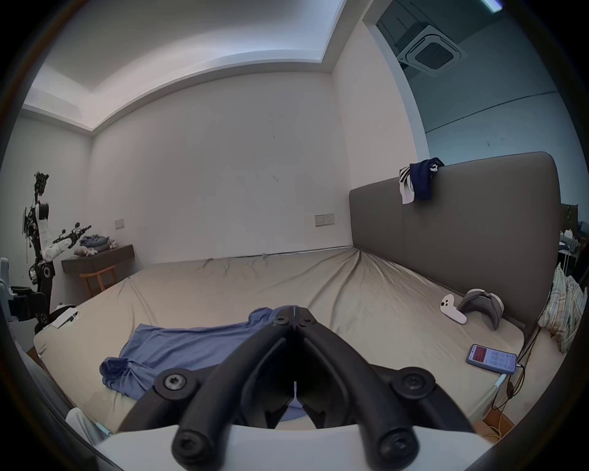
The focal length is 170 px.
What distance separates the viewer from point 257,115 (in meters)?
1.319

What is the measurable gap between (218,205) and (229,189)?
166 millimetres

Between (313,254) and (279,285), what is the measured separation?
1.859 feet

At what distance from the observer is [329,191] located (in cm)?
149.6

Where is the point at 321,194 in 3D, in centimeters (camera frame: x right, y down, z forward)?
(23.8, -36.2, 149.1)

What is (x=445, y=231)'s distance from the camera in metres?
0.513

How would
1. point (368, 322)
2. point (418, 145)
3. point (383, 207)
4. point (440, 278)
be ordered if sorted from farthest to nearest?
1. point (383, 207)
2. point (418, 145)
3. point (440, 278)
4. point (368, 322)

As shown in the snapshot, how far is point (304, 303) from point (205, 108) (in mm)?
1838

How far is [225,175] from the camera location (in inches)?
53.94

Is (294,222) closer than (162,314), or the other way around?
(162,314)

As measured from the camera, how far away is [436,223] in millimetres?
558

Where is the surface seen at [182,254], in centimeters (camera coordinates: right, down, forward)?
(-105.6, 17.8, 141.5)

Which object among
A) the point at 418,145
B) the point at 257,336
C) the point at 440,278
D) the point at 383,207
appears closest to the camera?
the point at 257,336

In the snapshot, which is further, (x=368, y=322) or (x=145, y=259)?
(x=145, y=259)

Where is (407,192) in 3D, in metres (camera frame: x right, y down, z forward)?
(0.472, -0.181, 0.617)

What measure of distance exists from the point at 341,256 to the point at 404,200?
672 millimetres

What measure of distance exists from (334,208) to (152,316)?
4.932 feet

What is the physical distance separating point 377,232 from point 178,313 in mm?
1200

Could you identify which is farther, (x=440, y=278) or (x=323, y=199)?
(x=323, y=199)

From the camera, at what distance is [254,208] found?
56.76 inches

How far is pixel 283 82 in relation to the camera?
4.215 feet

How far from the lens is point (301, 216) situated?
1.496 m

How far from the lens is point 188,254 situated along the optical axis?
56.00 inches
